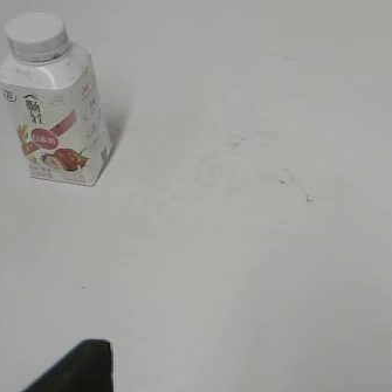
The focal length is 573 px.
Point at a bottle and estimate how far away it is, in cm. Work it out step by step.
Pixel: (56, 110)
Opposite edges: (8, 110), (97, 90)
Span in the image = √((97 − 8)² + (110 − 90)²) = 91 px
True span ≈ 6.4 cm
Depth = focal length × true span / span in the image = 573 × 6.4 / 91 = 40.3 cm
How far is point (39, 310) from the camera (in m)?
0.394
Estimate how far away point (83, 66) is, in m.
0.411
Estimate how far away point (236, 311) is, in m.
0.399
